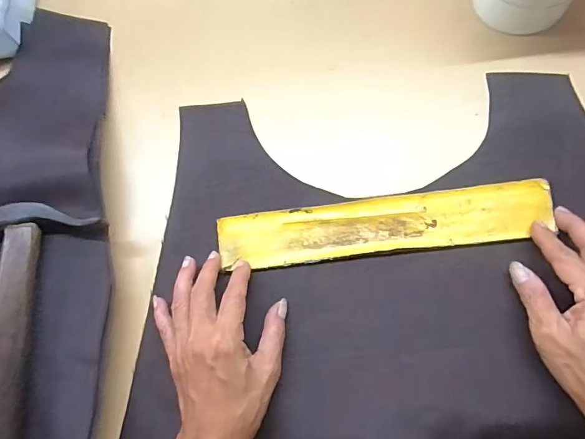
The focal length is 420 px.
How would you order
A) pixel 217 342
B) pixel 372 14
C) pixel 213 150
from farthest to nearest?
pixel 372 14 > pixel 213 150 > pixel 217 342

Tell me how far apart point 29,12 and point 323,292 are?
16.17 inches

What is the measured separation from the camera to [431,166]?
0.364m

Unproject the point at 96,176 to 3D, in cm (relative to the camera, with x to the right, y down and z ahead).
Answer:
(-16.3, -3.6, 35.0)

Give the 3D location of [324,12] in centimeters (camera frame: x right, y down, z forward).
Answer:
(3.3, -21.5, 43.6)

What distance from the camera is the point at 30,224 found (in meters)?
0.333

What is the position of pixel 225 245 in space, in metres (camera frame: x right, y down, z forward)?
(-0.056, 0.022, 0.353)

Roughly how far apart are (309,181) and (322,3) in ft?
0.677

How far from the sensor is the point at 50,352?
1.021ft

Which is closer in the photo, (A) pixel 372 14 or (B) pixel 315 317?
(B) pixel 315 317

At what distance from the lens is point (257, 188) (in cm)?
37.0

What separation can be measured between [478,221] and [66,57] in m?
0.405

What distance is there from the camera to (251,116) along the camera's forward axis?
391mm

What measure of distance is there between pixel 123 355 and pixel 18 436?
0.081m

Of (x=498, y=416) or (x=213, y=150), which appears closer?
(x=498, y=416)

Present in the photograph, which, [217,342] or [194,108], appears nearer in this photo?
[217,342]

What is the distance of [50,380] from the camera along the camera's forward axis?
30.5 centimetres

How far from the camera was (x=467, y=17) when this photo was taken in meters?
0.403

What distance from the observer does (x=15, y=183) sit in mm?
347

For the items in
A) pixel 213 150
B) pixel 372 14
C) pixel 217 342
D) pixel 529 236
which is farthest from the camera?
pixel 372 14

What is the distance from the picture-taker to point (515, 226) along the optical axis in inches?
13.13

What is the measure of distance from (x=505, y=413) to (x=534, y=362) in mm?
42

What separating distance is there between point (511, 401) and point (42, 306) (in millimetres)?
351
